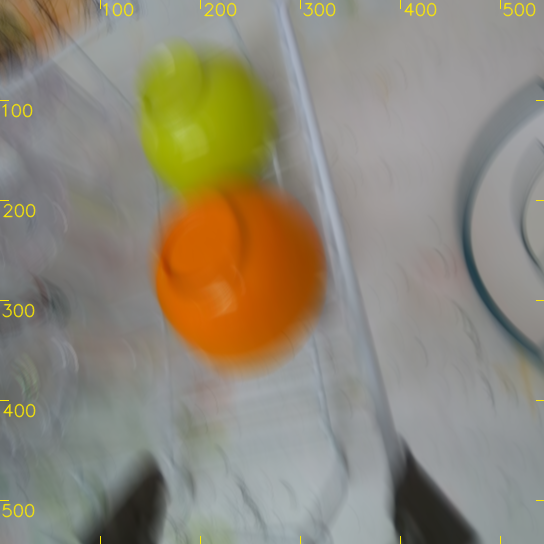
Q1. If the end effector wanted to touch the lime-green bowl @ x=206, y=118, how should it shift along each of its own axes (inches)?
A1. About 1.7 inches to the left, 2.2 inches up and 8.2 inches forward.

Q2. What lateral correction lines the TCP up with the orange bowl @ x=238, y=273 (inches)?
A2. My estimate is 0.7 inches to the left.

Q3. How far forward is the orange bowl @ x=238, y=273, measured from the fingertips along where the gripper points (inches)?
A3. The orange bowl @ x=238, y=273: 4.7 inches.

